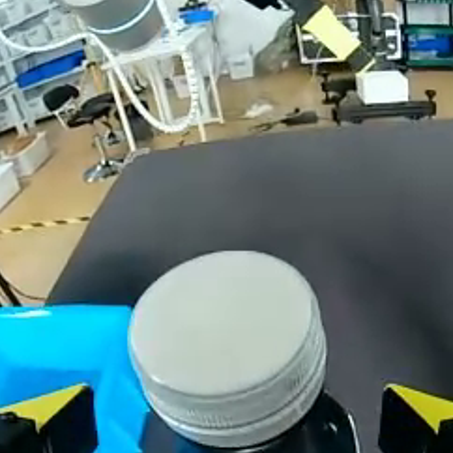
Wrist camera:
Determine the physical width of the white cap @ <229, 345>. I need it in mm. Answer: 35 millimetres
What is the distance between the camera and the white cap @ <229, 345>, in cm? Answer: 7.0 centimetres
